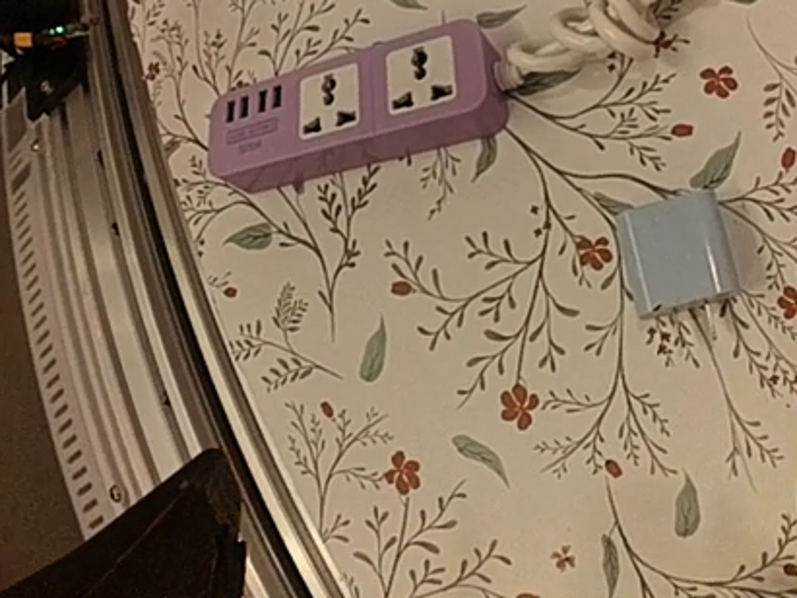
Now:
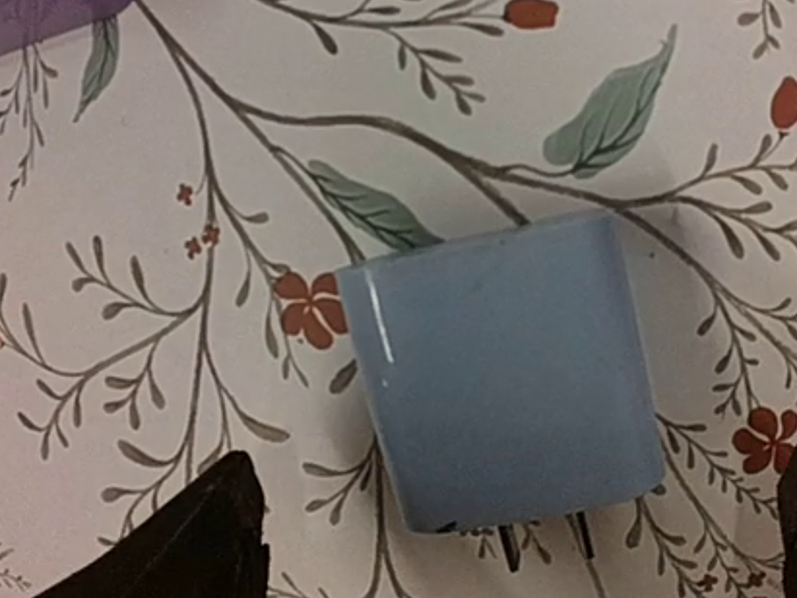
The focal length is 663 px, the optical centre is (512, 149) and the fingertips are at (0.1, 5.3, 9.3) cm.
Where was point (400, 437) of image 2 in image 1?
[640, 271]
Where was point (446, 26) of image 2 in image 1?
[649, 137]
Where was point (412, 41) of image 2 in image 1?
[635, 144]
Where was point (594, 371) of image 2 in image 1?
[709, 241]
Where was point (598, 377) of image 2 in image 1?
[711, 247]
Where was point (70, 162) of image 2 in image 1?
[469, 199]
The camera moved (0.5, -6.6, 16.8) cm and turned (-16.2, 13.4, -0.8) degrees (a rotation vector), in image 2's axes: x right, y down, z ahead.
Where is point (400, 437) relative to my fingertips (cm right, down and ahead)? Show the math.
Same point in image 1: (640, 271)
Lens distortion: large, but it has little effect on this depth
Without the rotation = (640, 271) rotated by (16.2, -13.4, 0.8) degrees = (481, 81)
Disparity in y = 81 - 437 = -356 px
Pixels from centre = 81 - 149 = -68 px
Depth = (focal length · move down - pixels from centre · move ahead) / disparity = (663 · (-6.6) - (-68) · 16.8) / (-356) = (-4375.8 - (-1142.4)) / (-356) = -3233.4 / (-356) = 9.1 cm
Right of the camera ≈ -1.7 cm
Down from the camera ≈ 4.3 cm
Offset = (right, down, depth) - fingertips = (-1.7, 4.3, 9.1) - (0.1, 5.3, 9.3) = (-1.8, -1.0, -0.2) cm
Between the fingers? maybe
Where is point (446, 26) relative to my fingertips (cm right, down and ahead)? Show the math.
Same point in image 1: (649, 137)
Lens distortion: small
Without the rotation = (649, 137) rotated by (16.2, -13.4, 0.8) degrees = (495, -54)
Disparity in y = -54 - 26 = -80 px
Pixels from centre = -54 - 149 = -203 px
Depth = (focal length · move down - pixels from centre · move ahead) / disparity = (663 · (-6.6) - (-203) · 16.8) / (-80) = (-4375.8 - (-3410.4)) / (-80) = -965.4 / (-80) = 12.1 cm
Right of the camera = (x - centre x) · depth / focal length = (446 - 512) · 12.1 / 663 = -1.2 cm
Down from the camera = (y - centre y) · depth / focal length = (26 - 149) · 12.1 / 663 = -2.2 cm
Offset = (right, down, depth) - fingertips = (-1.2, -2.2, 12.1) - (0.1, 5.3, 9.3) = (-1.3, -7.5, 2.8) cm
Between the fingers? no
